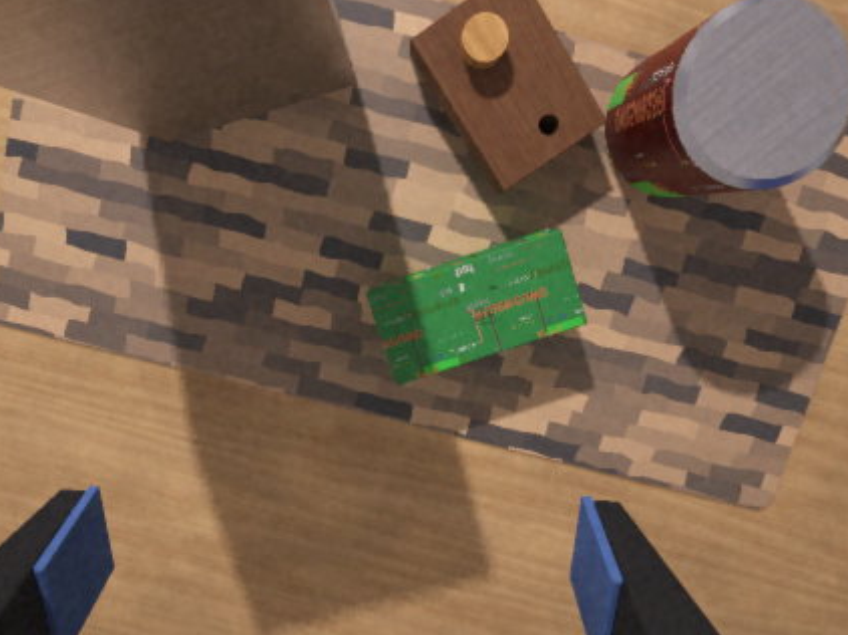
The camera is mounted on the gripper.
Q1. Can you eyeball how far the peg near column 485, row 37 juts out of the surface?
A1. 16 millimetres

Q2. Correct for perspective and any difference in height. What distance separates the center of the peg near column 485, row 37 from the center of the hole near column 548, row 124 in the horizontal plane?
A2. 50 millimetres

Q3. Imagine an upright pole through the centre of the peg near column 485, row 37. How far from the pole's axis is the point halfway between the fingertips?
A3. 144 millimetres

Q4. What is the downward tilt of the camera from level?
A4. 82°

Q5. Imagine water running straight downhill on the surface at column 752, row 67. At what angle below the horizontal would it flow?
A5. 0°

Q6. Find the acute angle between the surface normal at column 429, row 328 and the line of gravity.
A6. 0°

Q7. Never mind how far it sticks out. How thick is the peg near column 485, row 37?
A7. 21 millimetres

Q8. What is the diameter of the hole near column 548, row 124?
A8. 10 millimetres

